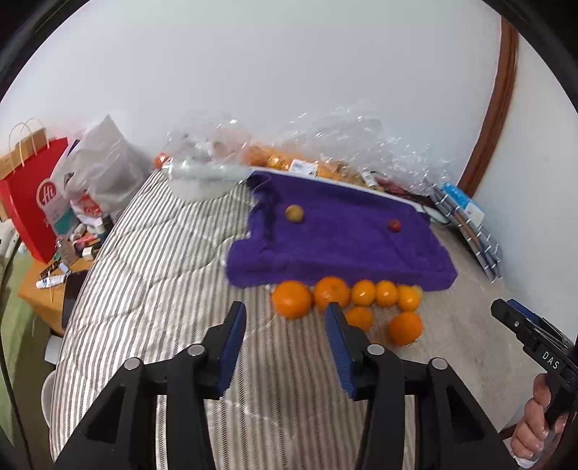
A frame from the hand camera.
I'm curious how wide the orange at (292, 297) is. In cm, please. ~4.2 cm
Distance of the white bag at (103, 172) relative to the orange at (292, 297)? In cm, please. ~46.1 cm
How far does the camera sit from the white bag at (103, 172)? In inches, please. ~13.0 in
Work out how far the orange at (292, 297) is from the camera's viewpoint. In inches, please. ~8.6 in
